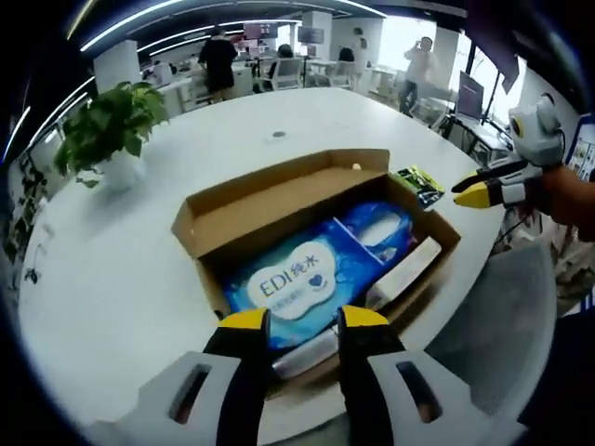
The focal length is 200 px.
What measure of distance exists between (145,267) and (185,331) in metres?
0.146

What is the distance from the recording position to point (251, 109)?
0.714 m

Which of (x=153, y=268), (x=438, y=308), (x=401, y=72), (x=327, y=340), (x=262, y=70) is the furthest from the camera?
(x=401, y=72)

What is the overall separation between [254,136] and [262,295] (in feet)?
1.587

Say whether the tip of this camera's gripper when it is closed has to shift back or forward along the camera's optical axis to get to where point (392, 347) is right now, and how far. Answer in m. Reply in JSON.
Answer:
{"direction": "back", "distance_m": 0.060}

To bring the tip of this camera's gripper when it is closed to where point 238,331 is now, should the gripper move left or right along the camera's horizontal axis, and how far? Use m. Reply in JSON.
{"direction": "left", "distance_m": 0.029}

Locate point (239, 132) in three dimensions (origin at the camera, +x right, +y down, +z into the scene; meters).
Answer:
(-0.208, -0.284, 0.556)

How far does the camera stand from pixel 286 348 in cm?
18.2

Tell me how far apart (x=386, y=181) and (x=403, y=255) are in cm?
12.0

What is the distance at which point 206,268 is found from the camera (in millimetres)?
188

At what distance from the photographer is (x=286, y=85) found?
2.290 meters

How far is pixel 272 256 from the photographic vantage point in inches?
9.32

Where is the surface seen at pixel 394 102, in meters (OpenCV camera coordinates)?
(2.138, -2.828, 3.695)

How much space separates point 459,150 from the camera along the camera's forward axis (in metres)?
0.612

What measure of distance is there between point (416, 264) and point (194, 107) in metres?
3.306

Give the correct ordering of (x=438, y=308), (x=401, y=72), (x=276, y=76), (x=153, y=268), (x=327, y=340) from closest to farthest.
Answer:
(x=327, y=340), (x=438, y=308), (x=153, y=268), (x=276, y=76), (x=401, y=72)

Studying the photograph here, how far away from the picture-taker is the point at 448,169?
48.4 centimetres

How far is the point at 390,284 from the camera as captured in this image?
19.2 cm

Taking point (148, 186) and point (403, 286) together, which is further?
point (148, 186)

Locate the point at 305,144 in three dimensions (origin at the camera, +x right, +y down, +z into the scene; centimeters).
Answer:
(0.2, -20.8, 50.4)

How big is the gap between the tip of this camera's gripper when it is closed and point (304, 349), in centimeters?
10.3

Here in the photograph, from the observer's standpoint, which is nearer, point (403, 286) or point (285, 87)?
point (403, 286)

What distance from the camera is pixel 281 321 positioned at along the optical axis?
19.8 cm

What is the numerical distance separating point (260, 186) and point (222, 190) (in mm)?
70

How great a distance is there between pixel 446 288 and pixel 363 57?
12.659ft

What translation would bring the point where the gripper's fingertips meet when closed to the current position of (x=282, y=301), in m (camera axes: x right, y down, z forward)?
(-0.023, 0.039, 0.082)
